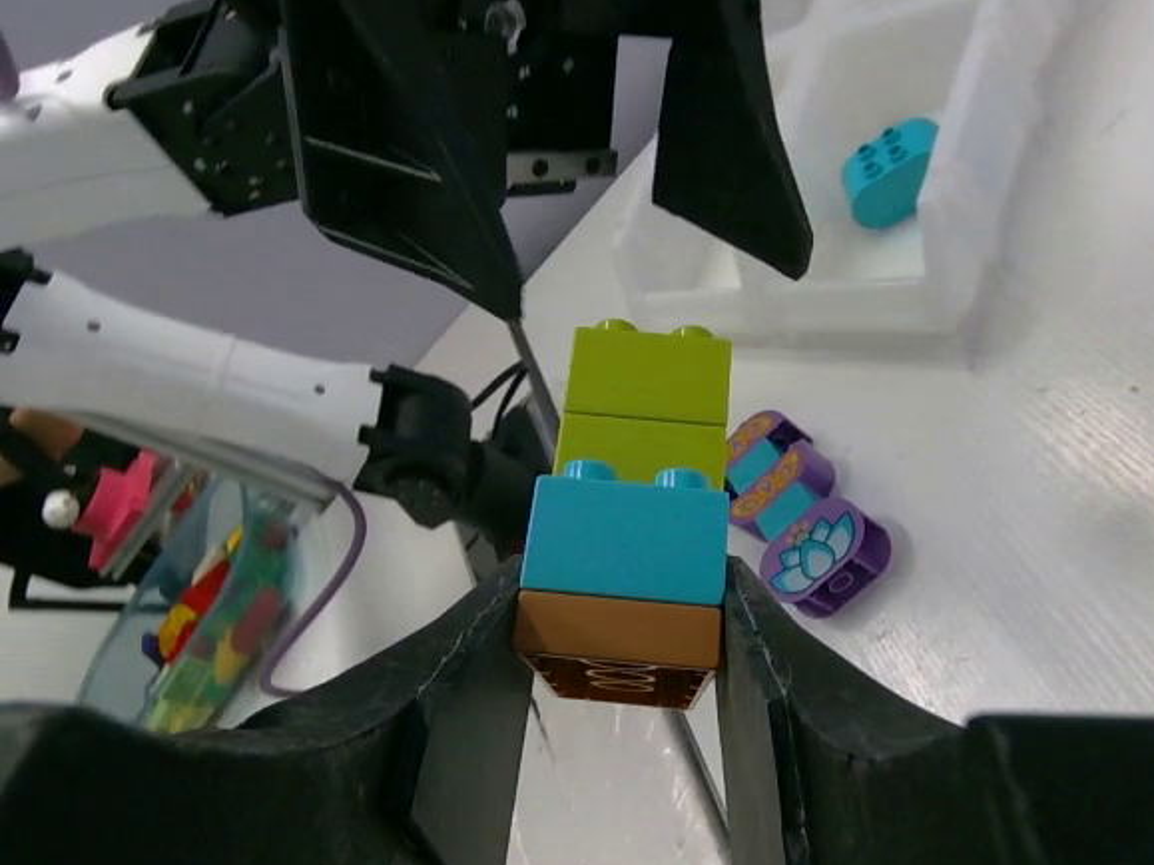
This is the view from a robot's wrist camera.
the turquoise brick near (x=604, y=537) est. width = 1.9 centimetres
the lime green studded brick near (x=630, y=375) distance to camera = 15.2 centimetres
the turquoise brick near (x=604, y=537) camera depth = 12.7 centimetres
